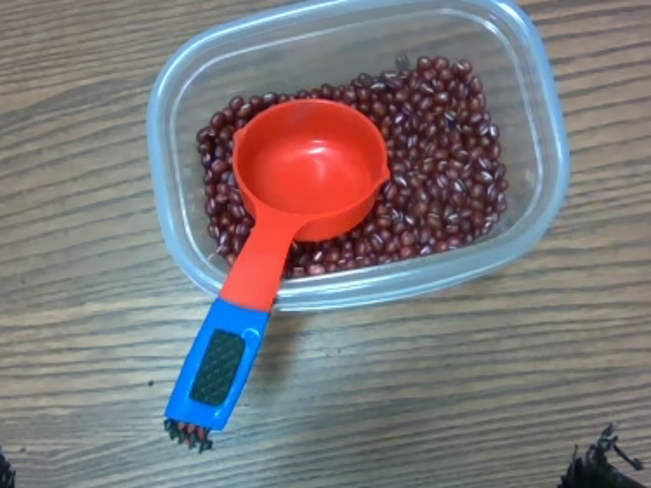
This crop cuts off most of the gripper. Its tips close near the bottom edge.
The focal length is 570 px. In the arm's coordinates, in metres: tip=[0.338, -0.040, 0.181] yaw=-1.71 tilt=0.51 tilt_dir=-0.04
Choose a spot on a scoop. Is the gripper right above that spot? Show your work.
Scoop: pixel (311, 167)
Where the gripper would land: (311, 378)
Gap right in the picture ≈ 0.000 m
Gap up in the picture ≈ 0.099 m
Picture right, in the arm's axes = (cos(yaw), sin(yaw)) = (cos(-1.71), sin(-1.71)) = (-0.139, -0.990)
Picture up, in the arm's axes = (-sin(yaw), cos(yaw)) = (0.990, -0.139)
Move = gap right × picture right + gap up × picture up = 0.000 × (-0.139, -0.990) + 0.099 × (0.990, -0.139) = (0.098, -0.014) m
New position = tip + move = (0.338, -0.040) + (0.098, -0.014) = (0.436, -0.054) m
Length of the move = √(0.098² + (-0.014)²) = 0.099 m
Lined up (within 0.02 m)? 0.099 ≥ 0.02, so no
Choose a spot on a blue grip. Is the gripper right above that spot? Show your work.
Blue grip: pixel (230, 336)
Where the gripper would land: (311, 378)
Gap right in the picture ≈ -0.026 m
Gap up in the picture ≈ 0.023 m
Picture right, in the arm's axes = (cos(yaw), sin(yaw)) = (cos(-1.71), sin(-1.71)) = (-0.139, -0.990)
Picture up, in the arm's axes = (-sin(yaw), cos(yaw)) = (0.990, -0.139)
Move = gap right × picture right + gap up × picture up = -0.026 × (-0.139, -0.990) + 0.023 × (0.990, -0.139) = (0.026, 0.023) m
New position = tip + move = (0.338, -0.040) + (0.026, 0.023) = (0.364, -0.017) m
Length of the move = √(0.026² + 0.023²) = 0.035 m
Lined up (within 0.02 m)? 0.035 ≥ 0.02, so no
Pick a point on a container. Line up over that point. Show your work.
Container: pixel (318, 40)
Where the gripper would land: (311, 378)
Gap right in the picture ≈ 0.004 m
Gap up in the picture ≈ 0.145 m
Picture right, in the arm's axes = (cos(yaw), sin(yaw)) = (cos(-1.71), sin(-1.71)) = (-0.139, -0.990)
Picture up, in the arm's axes = (-sin(yaw), cos(yaw)) = (0.990, -0.139)
Move = gap right × picture right + gap up × picture up = 0.004 × (-0.139, -0.990) + 0.145 × (0.990, -0.139) = (0.143, -0.024) m
New position = tip + move = (0.338, -0.040) + (0.143, -0.024) = (0.481, -0.064) m
Length of the move = √(0.143² + (-0.024)²) = 0.145 m
Lined up before moving (within 0.02 m)? 0.145 ≥ 0.02, so no
